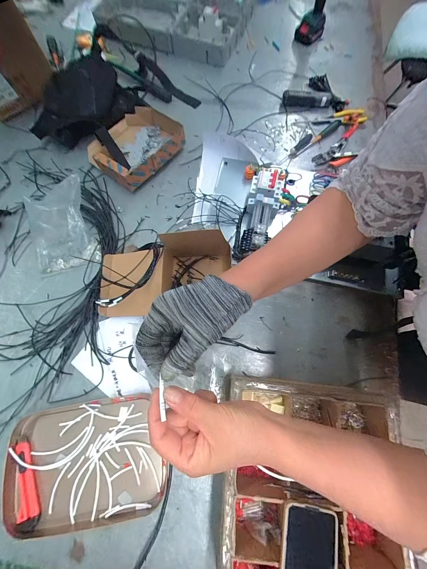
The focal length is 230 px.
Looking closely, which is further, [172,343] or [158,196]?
[158,196]

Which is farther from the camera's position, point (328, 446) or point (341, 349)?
point (341, 349)

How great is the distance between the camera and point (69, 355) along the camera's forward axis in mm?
534

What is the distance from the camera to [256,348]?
0.536 m

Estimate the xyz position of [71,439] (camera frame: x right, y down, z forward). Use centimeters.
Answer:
(-29.6, 32.2, 48.0)

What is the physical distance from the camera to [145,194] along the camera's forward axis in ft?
2.196

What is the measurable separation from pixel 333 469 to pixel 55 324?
0.597 m

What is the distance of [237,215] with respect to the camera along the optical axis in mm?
623

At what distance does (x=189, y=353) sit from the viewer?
21.7 cm

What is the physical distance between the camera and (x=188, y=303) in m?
0.221

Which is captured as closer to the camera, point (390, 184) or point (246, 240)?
point (390, 184)

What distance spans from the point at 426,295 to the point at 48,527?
0.725 metres

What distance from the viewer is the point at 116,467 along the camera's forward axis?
1.528 ft

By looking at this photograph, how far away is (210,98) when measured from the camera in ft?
2.800

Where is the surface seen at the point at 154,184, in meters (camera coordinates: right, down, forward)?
(-0.174, -0.297, 0.684)

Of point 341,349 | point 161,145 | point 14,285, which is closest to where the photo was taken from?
point 341,349

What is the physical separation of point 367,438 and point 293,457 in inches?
4.13

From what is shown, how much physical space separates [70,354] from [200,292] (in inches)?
18.45

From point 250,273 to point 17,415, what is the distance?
0.600 m

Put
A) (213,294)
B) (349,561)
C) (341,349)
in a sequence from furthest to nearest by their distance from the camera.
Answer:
(341,349)
(349,561)
(213,294)

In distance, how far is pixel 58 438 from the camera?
479 mm

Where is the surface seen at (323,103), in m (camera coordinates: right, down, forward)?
(0.376, -0.620, 0.793)

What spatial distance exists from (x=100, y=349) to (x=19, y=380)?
18.8 cm
